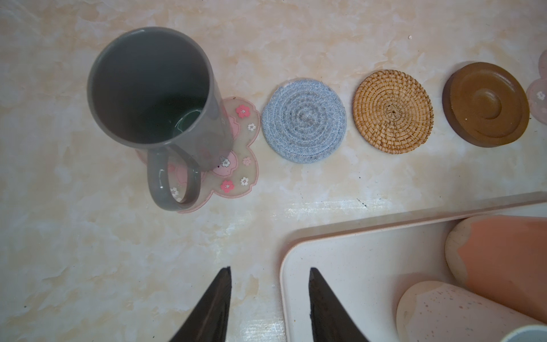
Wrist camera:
Is the grey cup to the left or right of the grey-blue coaster at column 304, row 112 in the image?
A: left B: right
A
Suppose the pink flower coaster at column 230, row 181 doesn't move. Would the gripper need to move left to come in line with it?
A: Yes B: No
A
If the gripper moves 57 millimeters straight forward, do its fingertips overshoot the position level with the grey cup?
A: Yes B: No
B
Should the pink flower coaster at column 230, row 181 go down or up in the frame in order to reach the grey-blue coaster at column 304, row 112?
A: up B: down
A
To land on the pink flower coaster at column 230, row 181, should the grey cup move up or down on screen?
A: down B: up
A
